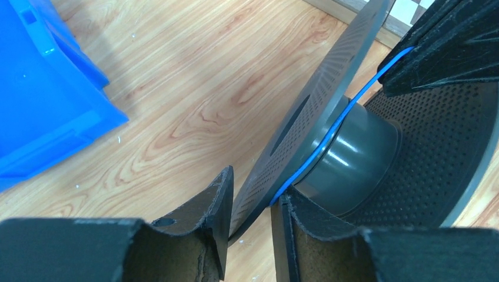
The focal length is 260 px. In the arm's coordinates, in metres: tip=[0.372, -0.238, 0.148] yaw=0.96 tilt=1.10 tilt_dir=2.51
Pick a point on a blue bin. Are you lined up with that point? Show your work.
Blue bin: pixel (59, 113)
Spot straight below the gripper: (245, 184)
Gap right in the picture ≈ -0.206 m
Gap up in the picture ≈ 0.073 m
Picture right, in the arm's axes = (cos(yaw), sin(yaw)) = (cos(0.96), sin(0.96)) = (0.574, 0.819)
Picture up, in the arm's axes = (-sin(yaw), cos(yaw)) = (-0.819, 0.574)
Move = gap right × picture right + gap up × picture up = -0.206 × (0.574, 0.819) + 0.073 × (-0.819, 0.574) = (-0.178, -0.127) m
Goal = tip + move = (0.372, -0.238) + (-0.178, -0.127) = (0.194, -0.365) m
Length of the move = √((-0.178)² + (-0.127)²) = 0.219 m
Lined up (within 0.02 m)? 0.219 ≥ 0.02, so no
